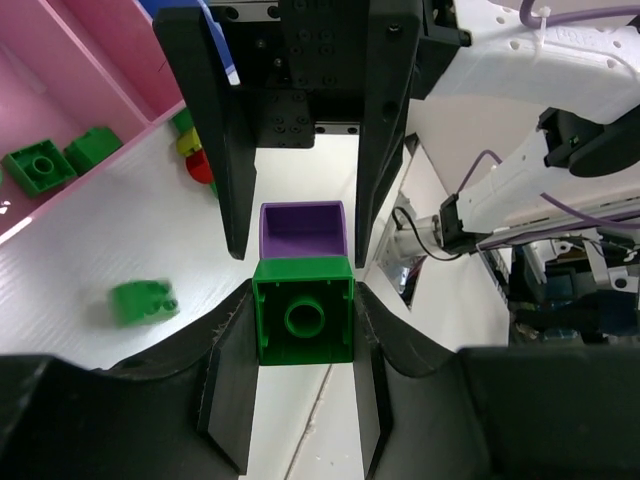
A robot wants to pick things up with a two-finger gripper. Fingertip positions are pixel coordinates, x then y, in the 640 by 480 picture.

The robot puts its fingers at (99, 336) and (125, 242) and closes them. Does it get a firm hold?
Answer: No

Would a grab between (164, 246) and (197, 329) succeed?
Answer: No

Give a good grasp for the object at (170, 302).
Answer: [[134, 270], [151, 339]]

